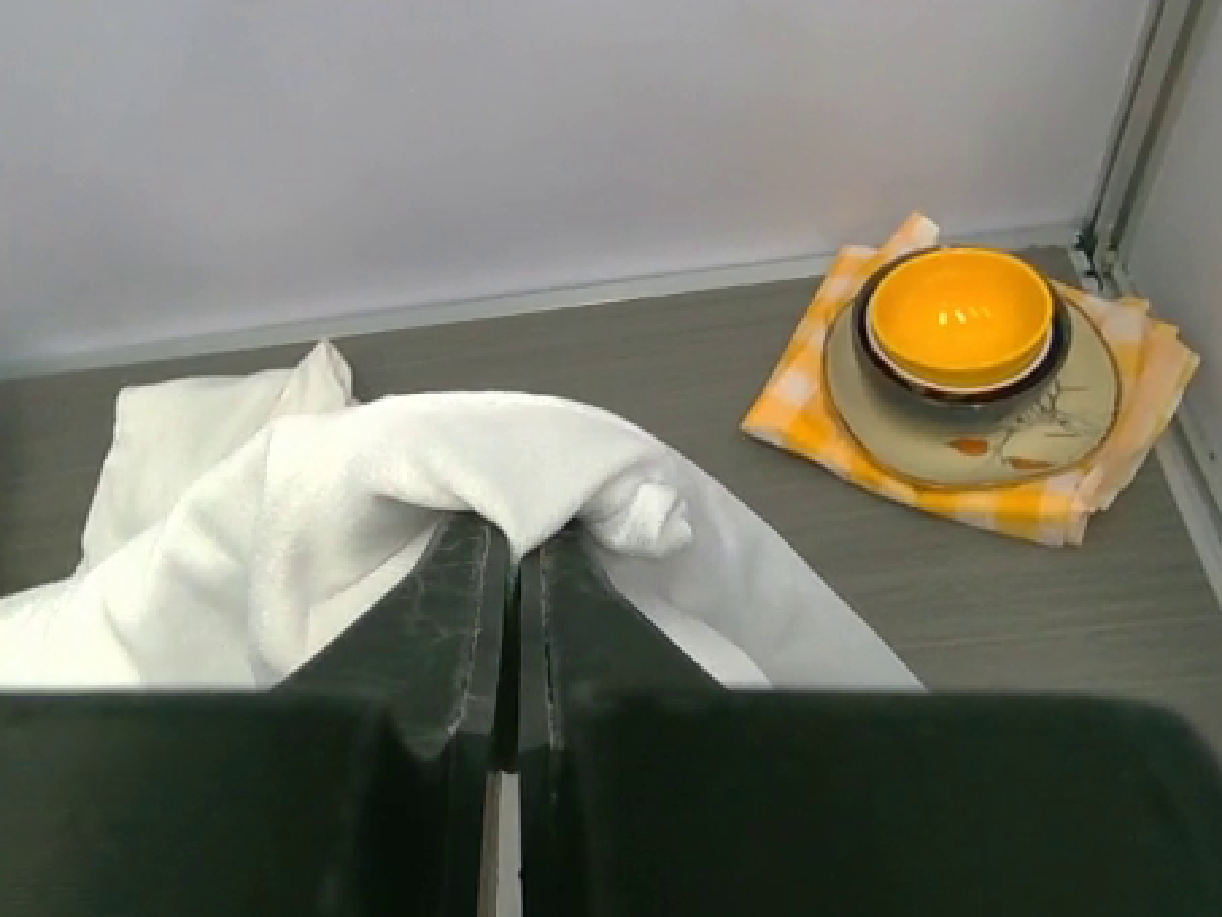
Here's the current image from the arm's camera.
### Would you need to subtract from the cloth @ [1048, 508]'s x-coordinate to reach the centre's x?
yes

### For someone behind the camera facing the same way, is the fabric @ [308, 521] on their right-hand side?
no

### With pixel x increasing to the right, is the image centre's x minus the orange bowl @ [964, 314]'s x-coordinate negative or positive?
negative

